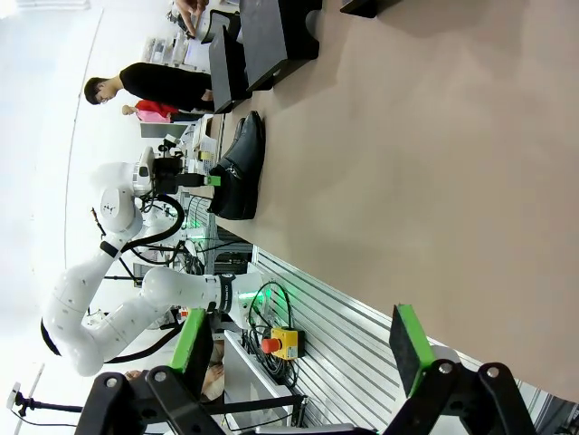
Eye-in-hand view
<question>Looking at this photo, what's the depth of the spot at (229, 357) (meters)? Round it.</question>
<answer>1.22 meters</answer>
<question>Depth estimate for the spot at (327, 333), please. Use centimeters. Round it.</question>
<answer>71 centimeters</answer>
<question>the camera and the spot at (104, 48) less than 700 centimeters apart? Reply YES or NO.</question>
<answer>YES</answer>
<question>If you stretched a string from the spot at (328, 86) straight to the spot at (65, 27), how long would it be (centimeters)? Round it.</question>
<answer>608 centimeters</answer>
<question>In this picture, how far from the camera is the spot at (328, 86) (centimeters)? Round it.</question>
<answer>51 centimeters</answer>
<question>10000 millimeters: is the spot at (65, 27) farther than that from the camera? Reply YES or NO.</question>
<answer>NO</answer>
